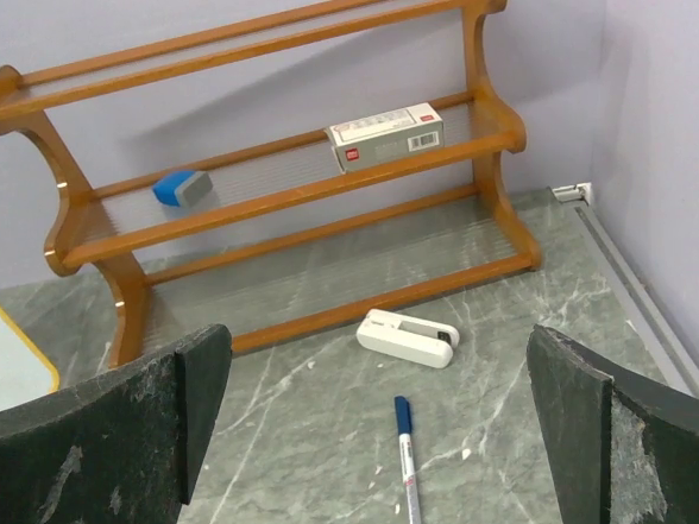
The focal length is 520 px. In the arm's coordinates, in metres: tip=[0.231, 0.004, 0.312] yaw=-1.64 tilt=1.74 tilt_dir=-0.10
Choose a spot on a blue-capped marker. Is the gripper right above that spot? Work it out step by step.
Blue-capped marker: at (404, 423)
Where the gripper would land: below the picture
Offset right in the picture: about -0.033 m
Offset up in the picture: about 0.170 m
Picture right, in the arm's axes = (cos(yaw), sin(yaw)) = (cos(-1.64), sin(-1.64)) = (-0.069, -0.998)
Picture up, in the arm's axes = (-sin(yaw), cos(yaw)) = (0.998, -0.069)
Move = offset right * picture right + offset up * picture up = -0.033 * (-0.069, -0.998) + 0.170 * (0.998, -0.069) = (0.172, 0.021) m
Goal = tip + move = (0.231, 0.004) + (0.172, 0.021) = (0.403, 0.025) m
Distance to move = sqrt(0.172^2 + 0.021^2) = 0.173 m
Lined up (within 0.02 m)? 0.173 >= 0.02, so no
